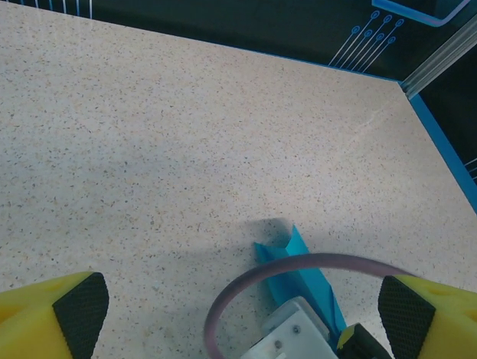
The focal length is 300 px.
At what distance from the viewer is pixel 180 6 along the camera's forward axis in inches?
20.03

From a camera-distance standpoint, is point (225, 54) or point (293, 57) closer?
point (225, 54)

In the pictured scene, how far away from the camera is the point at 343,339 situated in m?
0.267

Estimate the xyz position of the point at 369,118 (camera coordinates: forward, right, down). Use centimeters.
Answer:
(63.5, 28.0, -13.2)

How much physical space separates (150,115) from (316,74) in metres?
0.392

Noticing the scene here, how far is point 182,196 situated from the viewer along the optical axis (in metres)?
0.377

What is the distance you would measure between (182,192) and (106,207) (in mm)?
90

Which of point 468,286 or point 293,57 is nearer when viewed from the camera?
point 468,286

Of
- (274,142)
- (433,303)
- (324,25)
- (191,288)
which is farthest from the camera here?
(324,25)

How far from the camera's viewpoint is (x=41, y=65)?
0.394 metres

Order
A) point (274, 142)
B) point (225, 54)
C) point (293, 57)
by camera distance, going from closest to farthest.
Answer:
1. point (274, 142)
2. point (225, 54)
3. point (293, 57)

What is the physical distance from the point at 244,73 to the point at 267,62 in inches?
2.98

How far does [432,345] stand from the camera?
0.224 feet

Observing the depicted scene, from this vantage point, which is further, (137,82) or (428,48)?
(428,48)

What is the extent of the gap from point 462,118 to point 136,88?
75.1 centimetres

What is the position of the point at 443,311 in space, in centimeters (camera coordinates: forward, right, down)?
(6.5, 4.5, 2.9)

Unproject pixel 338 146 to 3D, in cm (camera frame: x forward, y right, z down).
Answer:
(54.6, 18.3, -6.1)

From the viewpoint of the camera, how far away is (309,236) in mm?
421

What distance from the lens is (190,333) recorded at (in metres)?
0.303

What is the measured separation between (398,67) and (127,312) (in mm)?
819

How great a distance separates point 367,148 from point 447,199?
20.0 centimetres

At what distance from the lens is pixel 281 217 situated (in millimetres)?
418

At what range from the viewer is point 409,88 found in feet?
2.656
